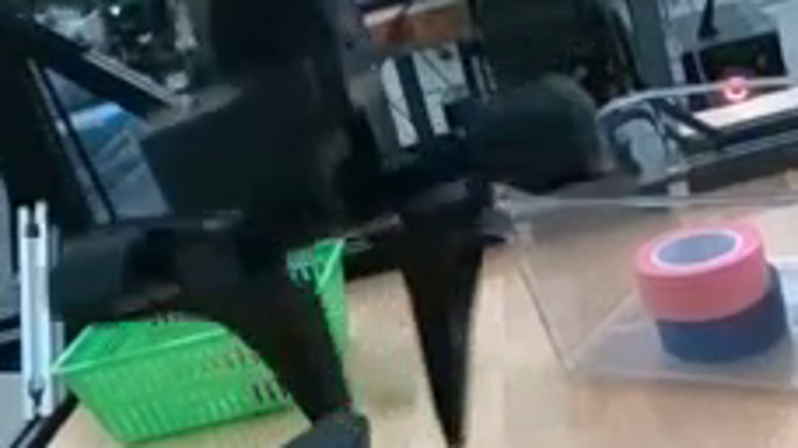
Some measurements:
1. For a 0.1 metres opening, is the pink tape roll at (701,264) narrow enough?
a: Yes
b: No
a
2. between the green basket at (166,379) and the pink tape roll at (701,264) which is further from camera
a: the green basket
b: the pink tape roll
a
